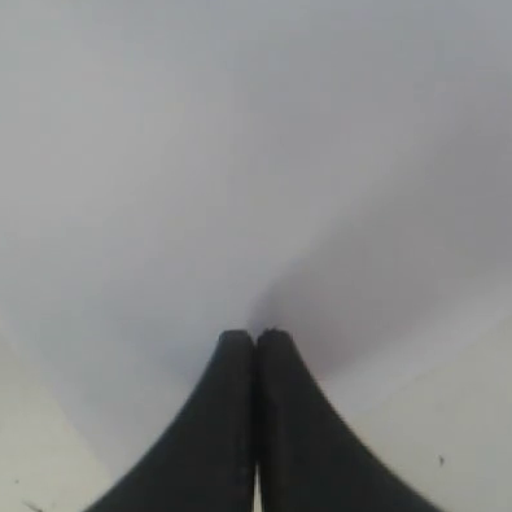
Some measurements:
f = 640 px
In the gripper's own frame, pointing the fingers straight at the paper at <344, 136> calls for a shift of 1.8 cm to the right and 4.0 cm up.
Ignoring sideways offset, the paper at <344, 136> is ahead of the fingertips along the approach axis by 2.4 cm.
